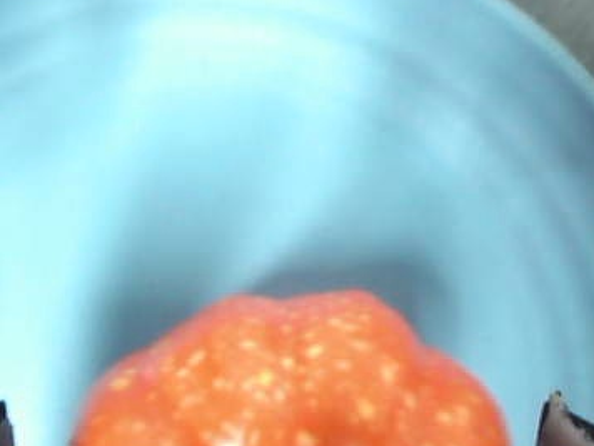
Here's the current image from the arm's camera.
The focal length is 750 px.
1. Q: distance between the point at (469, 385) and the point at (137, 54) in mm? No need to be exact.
Around 97 mm.
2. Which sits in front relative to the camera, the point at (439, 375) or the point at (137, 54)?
The point at (439, 375).
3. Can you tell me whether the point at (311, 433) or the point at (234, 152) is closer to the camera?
The point at (311, 433).
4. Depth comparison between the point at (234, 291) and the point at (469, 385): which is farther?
The point at (234, 291).
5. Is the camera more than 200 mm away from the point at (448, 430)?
No.
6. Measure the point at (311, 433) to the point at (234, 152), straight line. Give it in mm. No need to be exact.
Around 76 mm.
